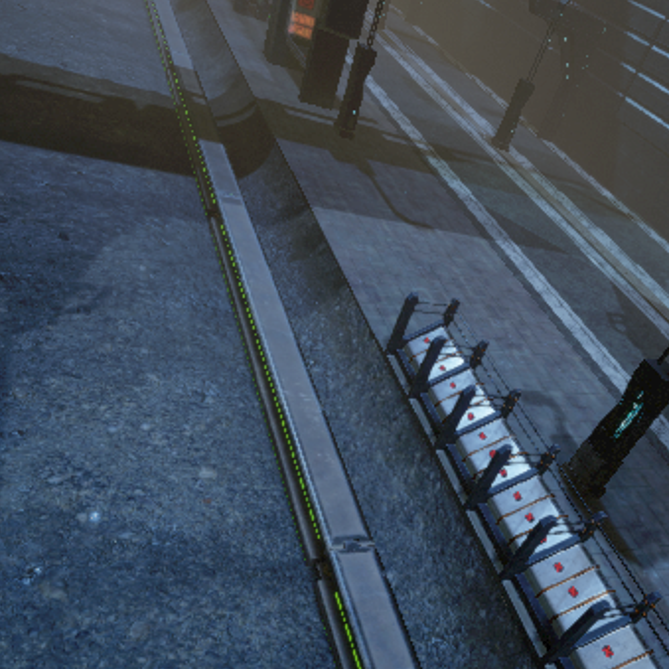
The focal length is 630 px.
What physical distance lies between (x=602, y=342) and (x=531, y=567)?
8.39 meters

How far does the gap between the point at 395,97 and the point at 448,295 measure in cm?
1520

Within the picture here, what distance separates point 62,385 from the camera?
1022 centimetres

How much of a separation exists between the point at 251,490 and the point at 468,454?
330 centimetres

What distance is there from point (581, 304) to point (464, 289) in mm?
3592

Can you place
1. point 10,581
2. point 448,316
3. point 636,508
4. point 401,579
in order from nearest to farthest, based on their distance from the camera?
point 10,581 < point 401,579 < point 636,508 < point 448,316

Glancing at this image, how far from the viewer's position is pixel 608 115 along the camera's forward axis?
26955 mm

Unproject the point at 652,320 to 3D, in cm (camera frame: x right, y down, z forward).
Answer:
(867, -36, 1654)

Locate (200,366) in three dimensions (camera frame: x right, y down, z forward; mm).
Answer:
(-2289, 637, 11501)

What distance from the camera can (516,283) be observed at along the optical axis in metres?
15.8

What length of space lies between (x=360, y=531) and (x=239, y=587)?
5.64 ft

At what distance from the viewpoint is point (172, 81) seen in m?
22.6

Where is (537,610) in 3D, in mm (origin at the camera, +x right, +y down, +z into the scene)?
(2557, 3473, 7265)

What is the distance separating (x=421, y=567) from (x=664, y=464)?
18.5 ft

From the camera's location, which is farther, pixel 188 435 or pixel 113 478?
pixel 188 435

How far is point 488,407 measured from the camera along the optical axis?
971cm

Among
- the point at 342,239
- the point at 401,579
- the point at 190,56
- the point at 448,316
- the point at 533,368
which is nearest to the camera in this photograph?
the point at 401,579

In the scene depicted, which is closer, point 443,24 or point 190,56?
point 190,56

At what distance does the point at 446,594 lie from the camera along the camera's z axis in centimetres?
812

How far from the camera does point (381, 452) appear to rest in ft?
33.6

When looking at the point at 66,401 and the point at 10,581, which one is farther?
the point at 66,401

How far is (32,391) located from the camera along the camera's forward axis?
32.7 ft

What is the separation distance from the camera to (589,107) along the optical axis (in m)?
28.1
